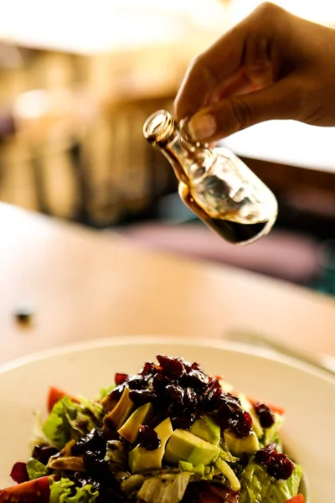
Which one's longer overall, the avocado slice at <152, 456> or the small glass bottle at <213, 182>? the small glass bottle
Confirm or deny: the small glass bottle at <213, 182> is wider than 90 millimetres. no
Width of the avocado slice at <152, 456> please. 15 millimetres
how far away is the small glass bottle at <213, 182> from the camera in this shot 535 millimetres
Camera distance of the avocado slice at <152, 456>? 466 millimetres
